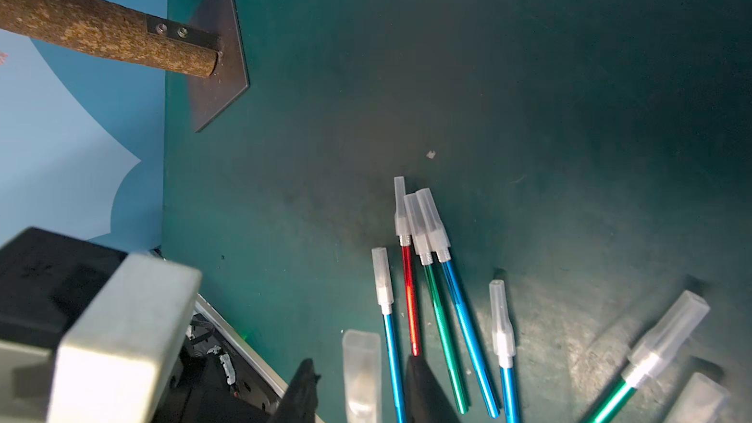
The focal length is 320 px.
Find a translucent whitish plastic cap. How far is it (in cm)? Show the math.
Position in the image: (503, 331)
Edge pixels: (494, 280), (508, 367)
Span in pixels = √((508 - 494)² + (367 - 280)²) = 88 px
Real span ≈ 5.0 cm
Distance from the camera = focal length · real span / span in pixels = 320 · 5.0 / 88 = 18.2 cm
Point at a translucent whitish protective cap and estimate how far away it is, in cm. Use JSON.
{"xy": [701, 402], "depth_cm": 14.0}
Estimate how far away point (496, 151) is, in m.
0.198
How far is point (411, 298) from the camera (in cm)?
23.8
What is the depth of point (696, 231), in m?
0.146
